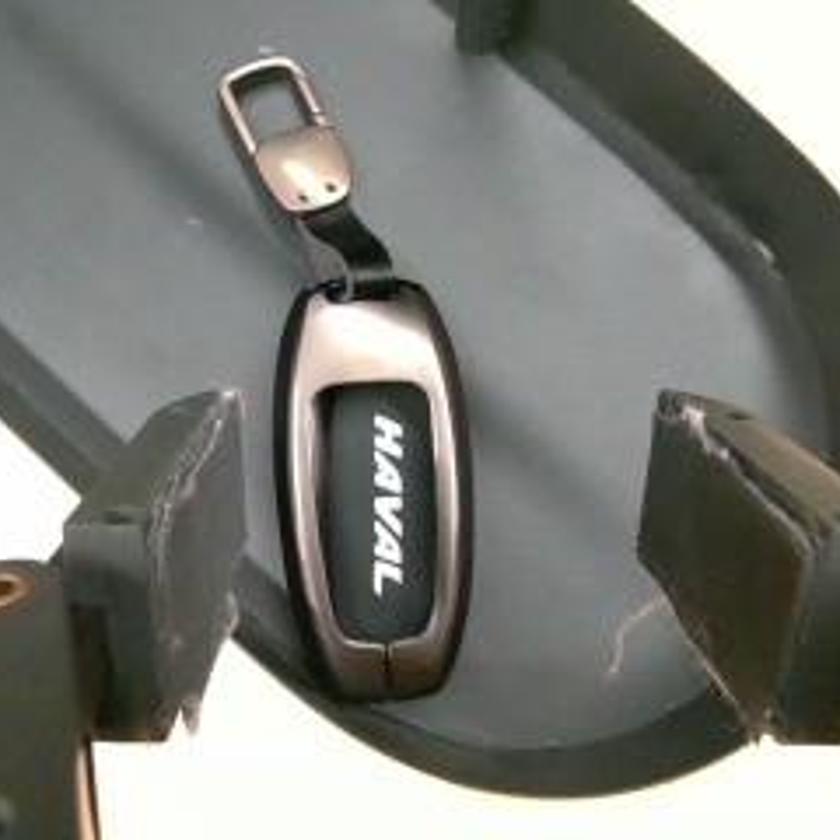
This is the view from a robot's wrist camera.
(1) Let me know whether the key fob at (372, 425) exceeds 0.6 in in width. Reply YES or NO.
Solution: YES
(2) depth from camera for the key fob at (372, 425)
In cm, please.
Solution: 16.1 cm, roughly.
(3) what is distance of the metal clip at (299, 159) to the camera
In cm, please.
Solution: Its depth is about 18.2 cm.
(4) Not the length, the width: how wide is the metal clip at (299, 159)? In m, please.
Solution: Just about 0.021 m.
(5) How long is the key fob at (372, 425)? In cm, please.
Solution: 8.5 cm end to end.
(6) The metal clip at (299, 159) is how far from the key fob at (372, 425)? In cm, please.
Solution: That's roughly 6.9 cm.
